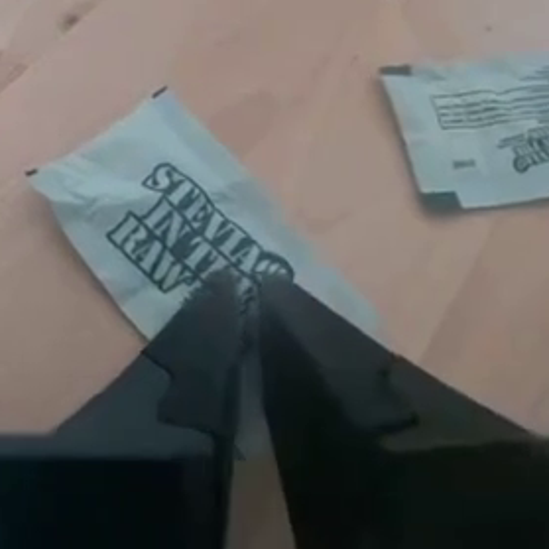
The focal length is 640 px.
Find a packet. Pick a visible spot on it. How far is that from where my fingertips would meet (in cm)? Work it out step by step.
Where the fingertips would meet: at (246, 324), depth ≈ 10.9 cm
Packet: at (164, 227), depth ≈ 8.8 cm
Forward = object depth − fingertip depth = 8.8 − 10.9 = -2.1 cm
Right of the fingertips ≈ -1.3 cm
Down from the fingertips ≈ -1.7 cm
Distance = √(forward² + right² + down²) = √((-2.1)² + (-1.3)² + (-1.7)²) = 3.0 cm
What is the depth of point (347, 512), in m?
0.067
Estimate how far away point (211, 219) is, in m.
0.089
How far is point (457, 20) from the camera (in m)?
0.105
